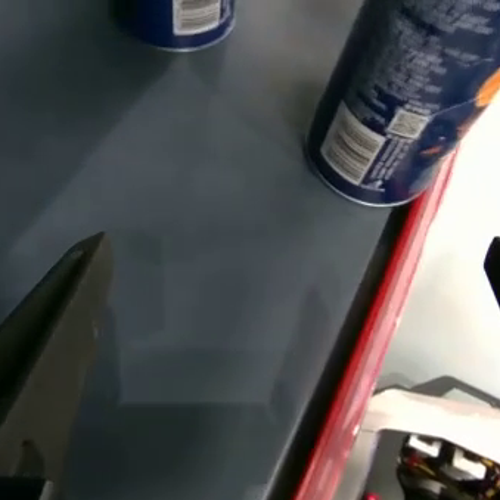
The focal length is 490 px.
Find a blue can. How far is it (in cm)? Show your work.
Pixel: (176, 24)
Opposite edges: (123, 25), (232, 25)
Size in pixels = 232 - 123 = 109 px
Physical size ≈ 5.6 cm
Depth = focal length × physical size / size in pixels = 490 × 5.6 / 109 = 25.2 cm
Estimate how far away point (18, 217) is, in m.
0.20
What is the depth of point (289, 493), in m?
0.17
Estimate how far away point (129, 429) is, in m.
0.17
